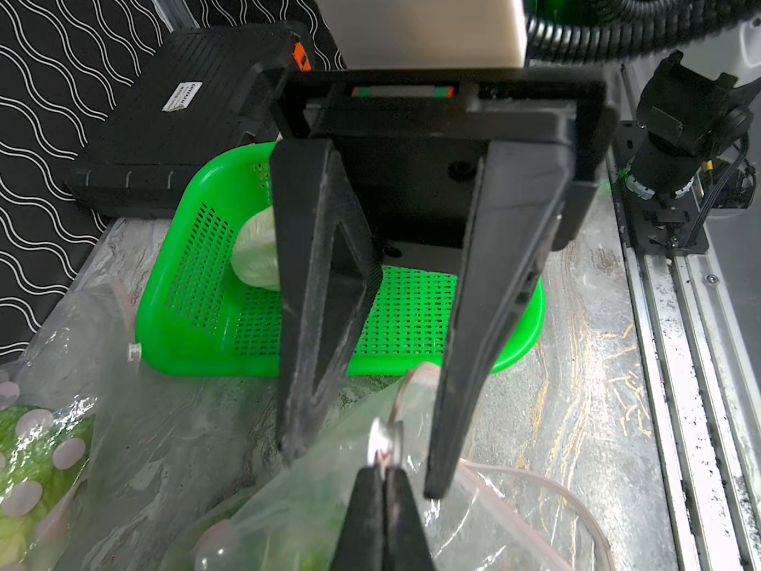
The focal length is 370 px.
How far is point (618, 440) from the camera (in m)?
0.329
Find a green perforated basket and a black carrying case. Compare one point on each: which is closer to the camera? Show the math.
Green perforated basket: at (189, 290), depth ≈ 39.7 cm
Black carrying case: at (165, 119), depth ≈ 54.4 cm
Compare the depths: 39.7 < 54.4
Answer: green perforated basket
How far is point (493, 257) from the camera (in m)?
0.092
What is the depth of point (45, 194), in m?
0.512
